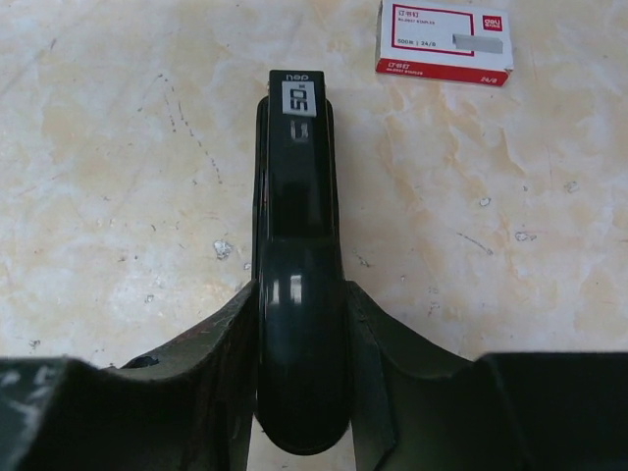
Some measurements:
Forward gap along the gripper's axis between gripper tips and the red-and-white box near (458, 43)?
Approx. 0.120 m.
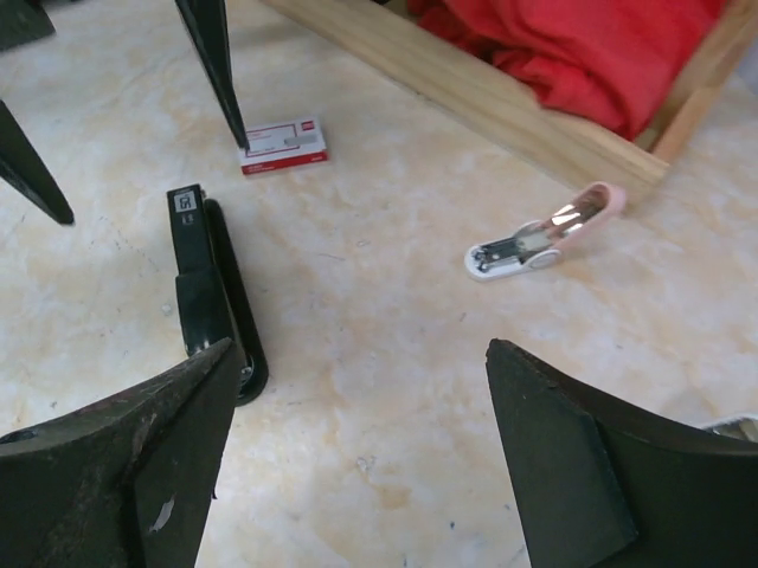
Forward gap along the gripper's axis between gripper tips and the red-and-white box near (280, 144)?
Approx. 0.242 m.
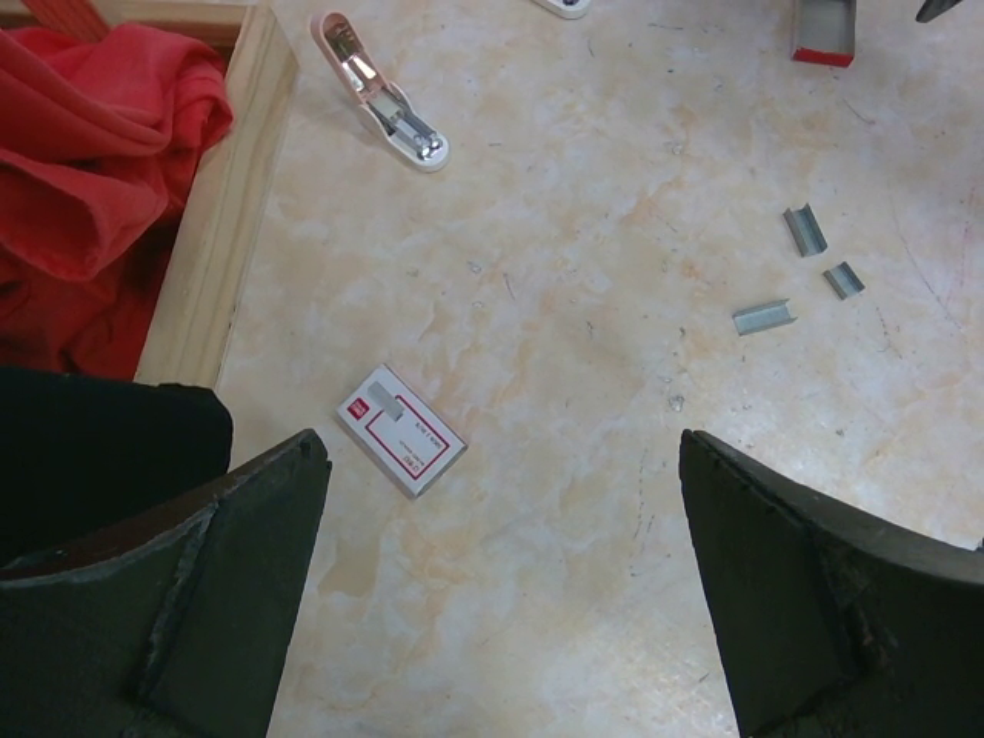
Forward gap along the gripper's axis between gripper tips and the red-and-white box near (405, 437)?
Approx. 0.103 m.
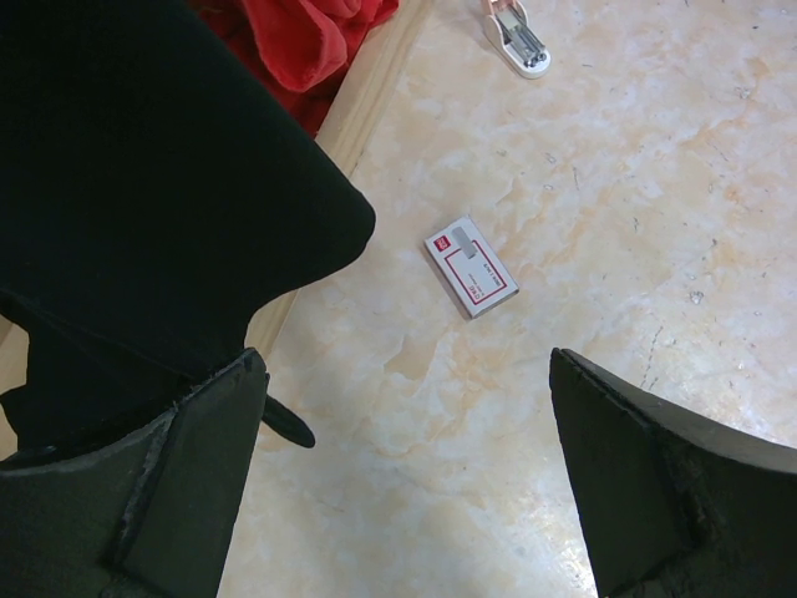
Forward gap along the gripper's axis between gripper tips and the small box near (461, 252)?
Approx. 0.173 m.
